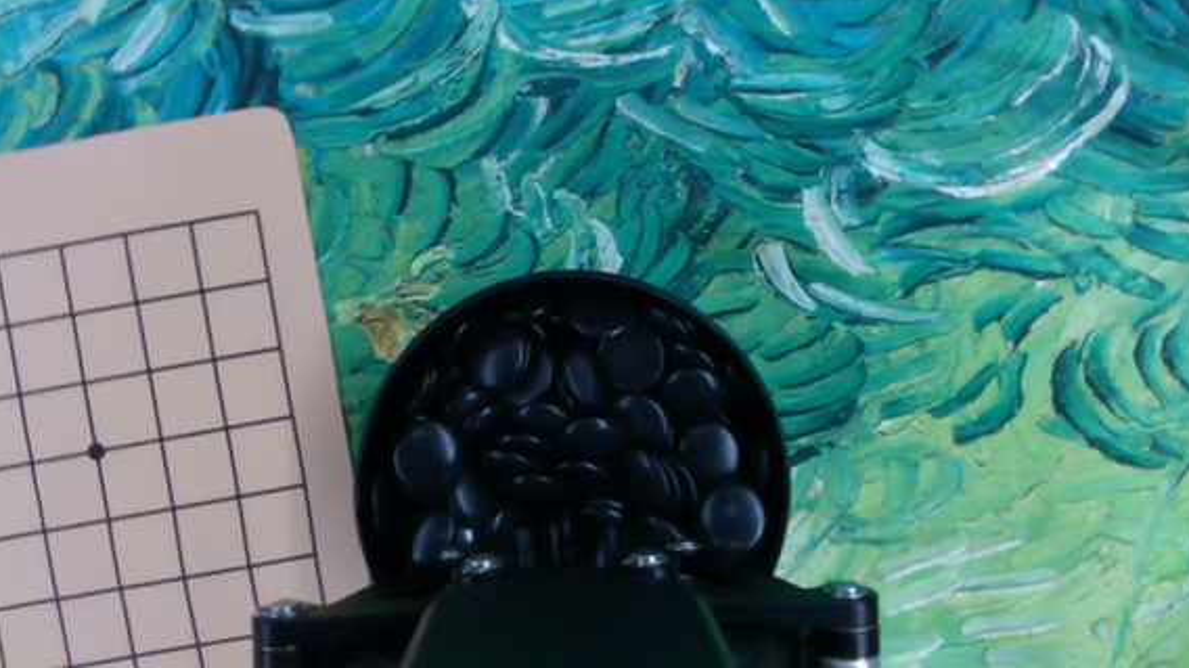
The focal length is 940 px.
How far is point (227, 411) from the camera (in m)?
0.329
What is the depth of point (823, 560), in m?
0.328
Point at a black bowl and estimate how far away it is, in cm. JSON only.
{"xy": [574, 419], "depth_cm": 29.3}
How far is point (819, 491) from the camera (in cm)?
32.8
